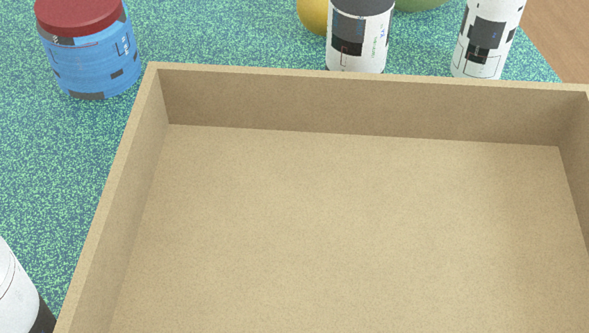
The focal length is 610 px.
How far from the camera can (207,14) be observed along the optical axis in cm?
72.7

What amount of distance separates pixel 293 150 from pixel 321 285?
5.78 inches

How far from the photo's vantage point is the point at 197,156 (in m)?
0.58

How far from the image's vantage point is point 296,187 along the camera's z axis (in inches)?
21.78

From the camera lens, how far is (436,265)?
1.644 feet

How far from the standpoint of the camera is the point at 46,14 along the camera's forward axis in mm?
566

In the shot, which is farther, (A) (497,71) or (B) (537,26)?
(B) (537,26)

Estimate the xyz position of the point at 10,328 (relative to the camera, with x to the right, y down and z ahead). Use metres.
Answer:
(-0.178, 0.102, 0.381)

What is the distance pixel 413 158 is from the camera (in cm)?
57.7

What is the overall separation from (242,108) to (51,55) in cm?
19.3

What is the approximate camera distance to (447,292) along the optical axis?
1.592 feet

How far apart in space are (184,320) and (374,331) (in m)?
0.15

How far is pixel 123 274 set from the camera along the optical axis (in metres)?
0.49

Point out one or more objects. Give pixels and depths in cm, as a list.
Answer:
- jar (89, 46): 57.2 cm

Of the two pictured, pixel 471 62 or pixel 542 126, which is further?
pixel 471 62

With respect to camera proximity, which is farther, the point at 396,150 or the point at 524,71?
the point at 524,71

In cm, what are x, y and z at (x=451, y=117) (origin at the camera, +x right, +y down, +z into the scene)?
(14.7, -4.6, 56.9)

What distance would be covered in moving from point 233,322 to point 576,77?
1.56m
